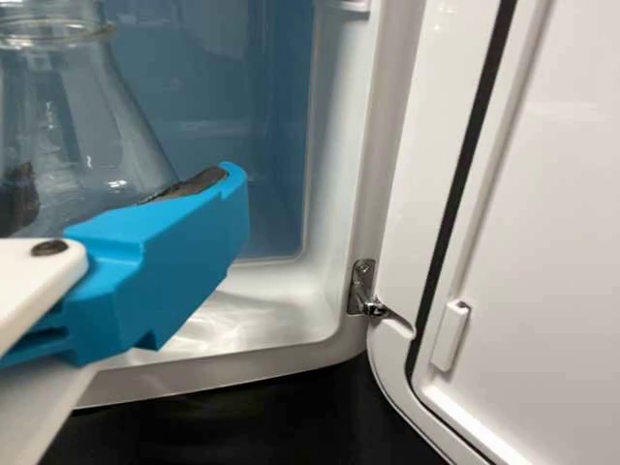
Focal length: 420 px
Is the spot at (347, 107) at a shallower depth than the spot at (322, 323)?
Yes.

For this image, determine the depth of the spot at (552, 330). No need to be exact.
Depth: 15 cm.

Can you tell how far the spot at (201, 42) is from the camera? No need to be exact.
That's 33 cm.

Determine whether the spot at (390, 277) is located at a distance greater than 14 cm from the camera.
Yes.

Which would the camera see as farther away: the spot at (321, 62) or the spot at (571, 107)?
It's the spot at (321, 62).

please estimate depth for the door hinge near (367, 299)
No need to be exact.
Somewhere near 21 cm.

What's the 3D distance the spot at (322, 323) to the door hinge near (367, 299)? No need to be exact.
Somewhere around 4 cm.

